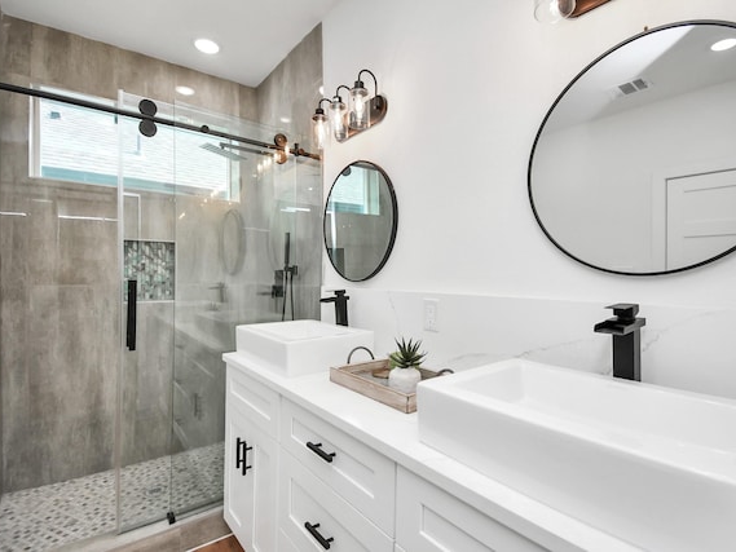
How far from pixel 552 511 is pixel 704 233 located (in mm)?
692

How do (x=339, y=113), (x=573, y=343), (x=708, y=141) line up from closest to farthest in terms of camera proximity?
(x=708, y=141) → (x=573, y=343) → (x=339, y=113)

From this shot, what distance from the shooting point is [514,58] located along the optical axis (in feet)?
3.92

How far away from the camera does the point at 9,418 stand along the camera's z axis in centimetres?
214

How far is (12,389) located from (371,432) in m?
2.36

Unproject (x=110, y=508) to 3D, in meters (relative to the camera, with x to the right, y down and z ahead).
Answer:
(-1.34, 1.21, 2.00)

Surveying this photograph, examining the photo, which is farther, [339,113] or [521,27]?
[339,113]

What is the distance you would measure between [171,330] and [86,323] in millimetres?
746

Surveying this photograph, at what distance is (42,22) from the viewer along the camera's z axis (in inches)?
86.5

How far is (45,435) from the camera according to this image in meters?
2.23

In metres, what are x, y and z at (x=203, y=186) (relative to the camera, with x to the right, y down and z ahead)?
(-0.82, -0.45, 1.92)

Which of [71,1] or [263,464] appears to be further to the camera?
[71,1]

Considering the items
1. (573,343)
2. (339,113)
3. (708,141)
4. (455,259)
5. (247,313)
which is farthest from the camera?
(247,313)

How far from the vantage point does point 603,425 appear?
845 mm

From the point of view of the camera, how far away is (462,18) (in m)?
1.35

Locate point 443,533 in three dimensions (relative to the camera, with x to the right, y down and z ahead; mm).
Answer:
(143, 489, 720)

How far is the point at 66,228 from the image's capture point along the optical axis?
2.27 metres

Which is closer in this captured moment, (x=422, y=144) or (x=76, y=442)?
(x=422, y=144)

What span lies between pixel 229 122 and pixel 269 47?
29.7 inches

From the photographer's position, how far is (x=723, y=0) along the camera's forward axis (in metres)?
0.82

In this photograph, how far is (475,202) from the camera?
1.31m

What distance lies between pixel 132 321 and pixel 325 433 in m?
1.33

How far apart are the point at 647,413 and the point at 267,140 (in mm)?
2034
